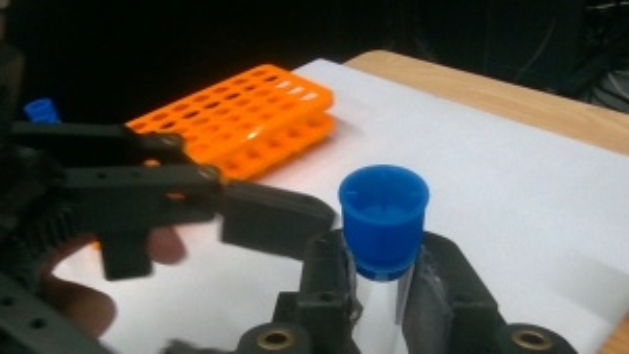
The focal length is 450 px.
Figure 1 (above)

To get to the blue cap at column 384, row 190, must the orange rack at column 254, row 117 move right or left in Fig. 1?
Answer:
Right.
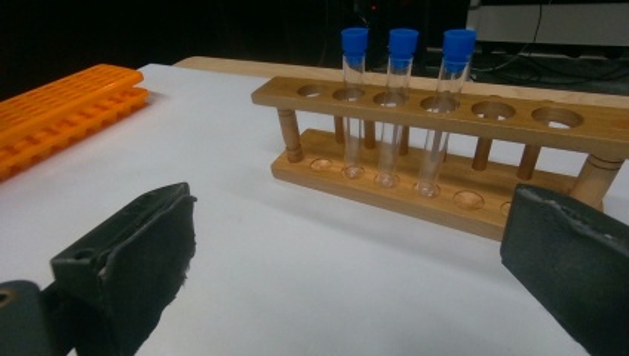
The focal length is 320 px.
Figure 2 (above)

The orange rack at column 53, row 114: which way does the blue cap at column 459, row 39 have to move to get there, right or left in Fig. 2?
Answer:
Left.
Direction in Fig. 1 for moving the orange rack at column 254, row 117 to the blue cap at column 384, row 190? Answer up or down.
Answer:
Down.
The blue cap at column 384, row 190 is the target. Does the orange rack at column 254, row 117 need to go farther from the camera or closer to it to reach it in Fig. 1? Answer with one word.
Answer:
Closer.
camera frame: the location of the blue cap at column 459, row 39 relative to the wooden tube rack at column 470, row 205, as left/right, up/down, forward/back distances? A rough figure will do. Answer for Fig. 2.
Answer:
3 cm to the left, 9 cm up, 6 cm back.
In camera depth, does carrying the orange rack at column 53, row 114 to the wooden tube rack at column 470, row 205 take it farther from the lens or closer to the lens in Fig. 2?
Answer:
Closer.
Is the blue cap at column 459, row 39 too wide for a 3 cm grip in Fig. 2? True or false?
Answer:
False.
